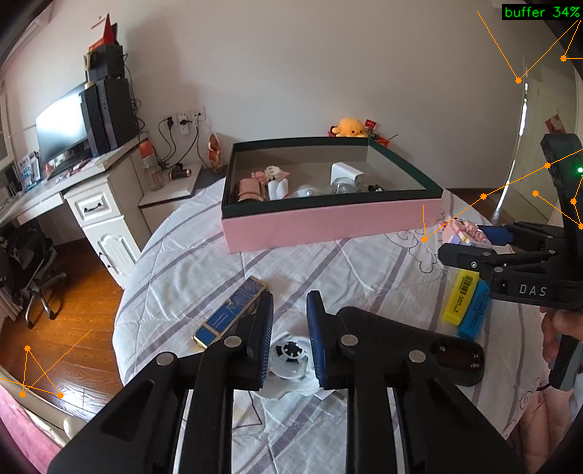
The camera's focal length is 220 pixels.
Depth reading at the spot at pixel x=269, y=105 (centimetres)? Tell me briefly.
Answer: Looks like 113.0 cm.
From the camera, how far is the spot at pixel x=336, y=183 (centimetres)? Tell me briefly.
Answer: About 30.8 cm from the camera.
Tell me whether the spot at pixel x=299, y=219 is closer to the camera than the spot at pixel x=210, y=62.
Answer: yes
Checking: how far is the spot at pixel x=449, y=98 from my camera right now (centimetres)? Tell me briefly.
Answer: 119.0 cm.
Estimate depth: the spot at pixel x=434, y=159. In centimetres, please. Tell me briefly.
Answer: Depth: 154.9 cm.
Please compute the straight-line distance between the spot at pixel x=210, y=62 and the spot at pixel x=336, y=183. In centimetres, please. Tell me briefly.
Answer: Close to 117.0 cm.
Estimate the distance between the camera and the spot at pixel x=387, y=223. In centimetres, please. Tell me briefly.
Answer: 25.8 cm, roughly.
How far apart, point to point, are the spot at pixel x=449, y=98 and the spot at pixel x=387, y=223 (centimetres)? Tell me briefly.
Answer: It's about 191.0 cm.
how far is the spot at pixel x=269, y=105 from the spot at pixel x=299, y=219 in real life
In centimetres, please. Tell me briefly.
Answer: Looks like 117.7 cm.
